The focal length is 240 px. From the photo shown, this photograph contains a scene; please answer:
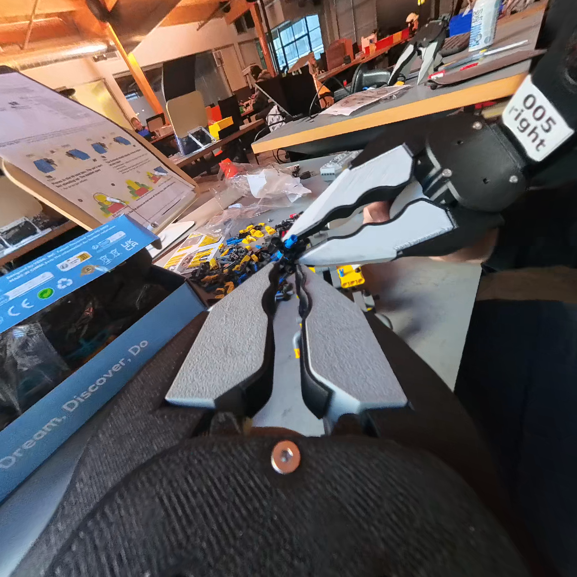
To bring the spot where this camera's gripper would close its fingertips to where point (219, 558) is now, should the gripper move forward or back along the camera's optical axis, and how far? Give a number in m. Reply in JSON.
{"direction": "back", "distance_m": 0.114}

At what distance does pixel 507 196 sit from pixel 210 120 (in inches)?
208.95

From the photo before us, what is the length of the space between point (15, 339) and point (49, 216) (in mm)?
1766

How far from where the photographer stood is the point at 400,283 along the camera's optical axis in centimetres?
26.8

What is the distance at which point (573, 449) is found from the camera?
7.99 inches

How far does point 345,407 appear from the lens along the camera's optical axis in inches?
2.54

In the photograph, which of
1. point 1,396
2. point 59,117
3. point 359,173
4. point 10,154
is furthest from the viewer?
point 59,117

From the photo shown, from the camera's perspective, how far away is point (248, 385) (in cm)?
6.8

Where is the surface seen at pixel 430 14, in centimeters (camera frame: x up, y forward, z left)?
(507.6, 448.1, -263.4)

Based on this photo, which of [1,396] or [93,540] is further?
[1,396]

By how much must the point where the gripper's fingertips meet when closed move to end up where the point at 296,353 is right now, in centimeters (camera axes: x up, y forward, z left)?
(-7.5, 6.8, -0.7)

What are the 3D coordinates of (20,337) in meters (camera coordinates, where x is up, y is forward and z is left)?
(-0.039, 0.193, 0.214)

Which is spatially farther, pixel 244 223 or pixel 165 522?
pixel 244 223

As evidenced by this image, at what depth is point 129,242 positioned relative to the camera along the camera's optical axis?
0.25 metres

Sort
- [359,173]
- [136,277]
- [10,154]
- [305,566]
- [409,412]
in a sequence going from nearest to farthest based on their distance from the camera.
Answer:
[305,566] → [409,412] → [359,173] → [136,277] → [10,154]

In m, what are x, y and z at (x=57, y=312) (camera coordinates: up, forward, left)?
(-0.024, 0.241, 0.230)

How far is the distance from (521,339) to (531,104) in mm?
253

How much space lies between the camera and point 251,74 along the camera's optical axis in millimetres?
4844

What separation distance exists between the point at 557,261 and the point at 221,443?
33.8cm

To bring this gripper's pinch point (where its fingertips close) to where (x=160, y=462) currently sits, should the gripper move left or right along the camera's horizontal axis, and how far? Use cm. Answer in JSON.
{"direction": "left", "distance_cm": 2.6}

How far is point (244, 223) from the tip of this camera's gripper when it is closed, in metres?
0.43

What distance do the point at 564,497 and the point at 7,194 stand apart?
2034 millimetres

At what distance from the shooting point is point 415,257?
0.29m

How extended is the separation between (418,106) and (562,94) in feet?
1.86

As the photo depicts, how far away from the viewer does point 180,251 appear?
55.1 centimetres

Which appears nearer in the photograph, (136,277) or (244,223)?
(136,277)

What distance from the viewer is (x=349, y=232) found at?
1.159 feet
